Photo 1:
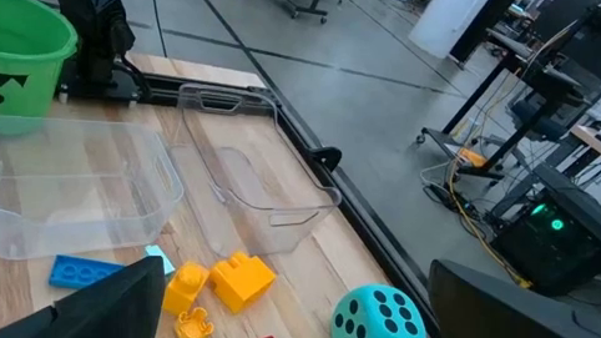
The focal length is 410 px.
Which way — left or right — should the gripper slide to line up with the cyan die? right
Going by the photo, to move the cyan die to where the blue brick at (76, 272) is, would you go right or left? left
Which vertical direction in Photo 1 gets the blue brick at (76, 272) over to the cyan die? down
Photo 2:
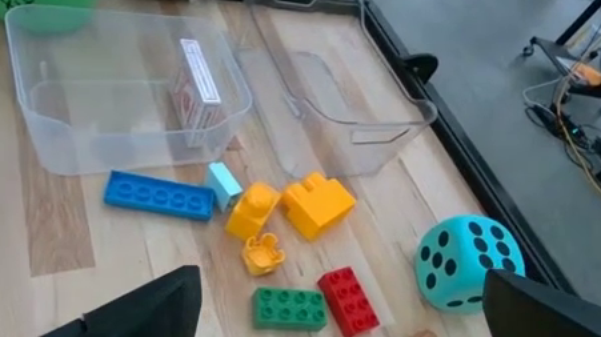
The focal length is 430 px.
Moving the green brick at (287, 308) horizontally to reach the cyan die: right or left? right
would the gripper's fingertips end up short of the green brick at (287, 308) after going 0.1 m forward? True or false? True.
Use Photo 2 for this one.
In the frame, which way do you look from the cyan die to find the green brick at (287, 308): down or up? down
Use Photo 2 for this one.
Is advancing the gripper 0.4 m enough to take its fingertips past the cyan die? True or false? True.
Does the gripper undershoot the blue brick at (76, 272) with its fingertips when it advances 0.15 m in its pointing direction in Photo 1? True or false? True.
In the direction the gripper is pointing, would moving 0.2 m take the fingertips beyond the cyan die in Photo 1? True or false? False.
